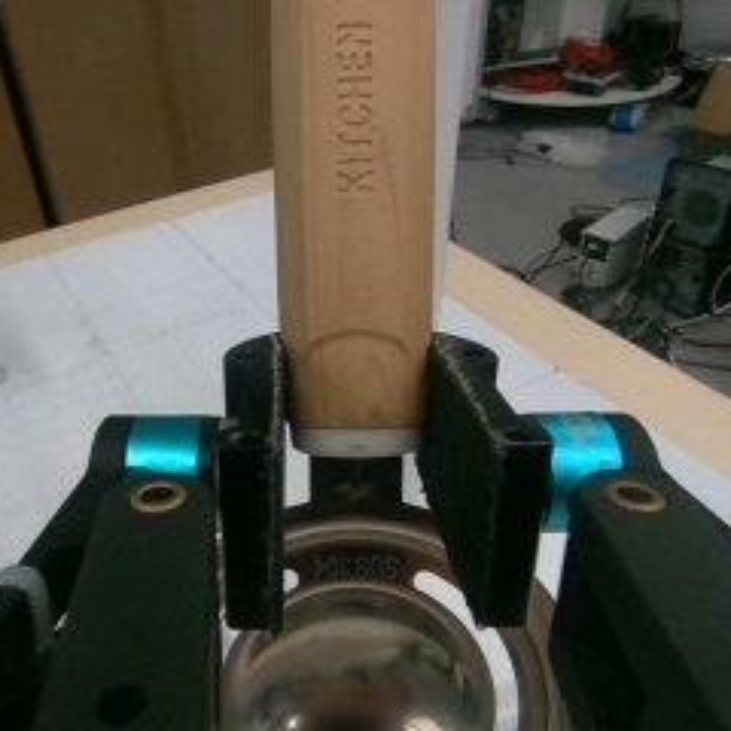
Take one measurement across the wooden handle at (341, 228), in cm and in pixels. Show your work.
Physical size ≈ 2.2 cm
Edges: (278, 228), (430, 228)
Size in the image = 430 - 278 = 152 px
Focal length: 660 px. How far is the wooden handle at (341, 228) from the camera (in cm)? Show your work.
Depth = focal length · physical size / size in the image = 660 · 2.2 / 152 = 9.6 cm
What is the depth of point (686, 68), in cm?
263.8
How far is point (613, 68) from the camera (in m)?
2.52
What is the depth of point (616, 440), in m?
0.08
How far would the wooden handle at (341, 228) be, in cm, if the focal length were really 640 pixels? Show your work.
Depth = focal length · physical size / size in the image = 640 · 2.2 / 152 = 9.3 cm
